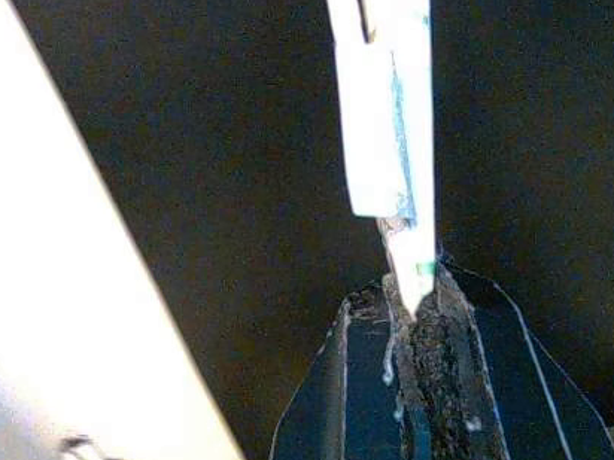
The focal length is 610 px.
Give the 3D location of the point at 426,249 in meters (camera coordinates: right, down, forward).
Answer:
(0.016, 0.003, 0.079)

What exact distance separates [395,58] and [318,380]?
41 millimetres

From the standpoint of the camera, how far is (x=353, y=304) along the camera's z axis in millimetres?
85

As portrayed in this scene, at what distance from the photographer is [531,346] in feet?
0.235

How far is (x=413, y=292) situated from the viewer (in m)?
0.080

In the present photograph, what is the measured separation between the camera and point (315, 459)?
65 mm

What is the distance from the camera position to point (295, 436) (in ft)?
0.227

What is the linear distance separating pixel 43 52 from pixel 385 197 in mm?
166

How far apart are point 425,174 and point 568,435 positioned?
3.5 centimetres

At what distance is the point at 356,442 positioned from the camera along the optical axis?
0.065 m

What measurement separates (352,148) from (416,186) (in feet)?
0.034

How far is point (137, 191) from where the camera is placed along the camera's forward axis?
23.5cm

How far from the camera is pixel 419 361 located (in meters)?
0.073

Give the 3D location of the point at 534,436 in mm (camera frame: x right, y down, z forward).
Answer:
(24, 22, 62)

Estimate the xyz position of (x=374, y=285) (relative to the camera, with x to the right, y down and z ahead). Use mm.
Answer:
(11, 9, 95)

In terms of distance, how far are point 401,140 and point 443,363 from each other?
2.8 cm

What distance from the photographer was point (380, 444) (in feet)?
0.211
